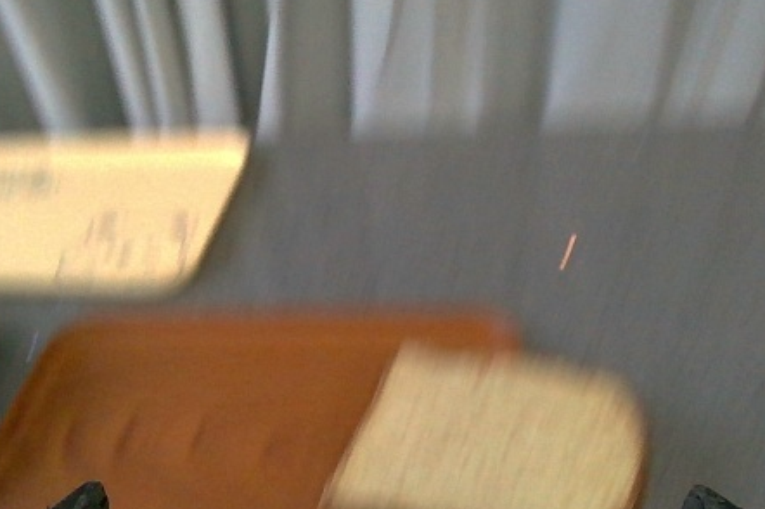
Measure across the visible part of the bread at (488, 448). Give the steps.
Physical size ≈ 13.3 cm
Edges: (365, 418), (641, 485)
Apparent size = √((641 − 365)² + (485 − 418)²) = 284 px
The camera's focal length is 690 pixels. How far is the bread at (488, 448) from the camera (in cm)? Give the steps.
Distance from the camera = focal length × physical size ÷ apparent size = 690 × 13.3 ÷ 284 = 32.3 cm
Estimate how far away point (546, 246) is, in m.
0.478
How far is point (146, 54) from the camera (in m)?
0.653
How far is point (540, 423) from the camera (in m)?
0.331
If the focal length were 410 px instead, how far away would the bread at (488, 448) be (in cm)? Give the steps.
Distance from the camera = focal length × physical size ÷ apparent size = 410 × 13.3 ÷ 284 = 19.2 cm
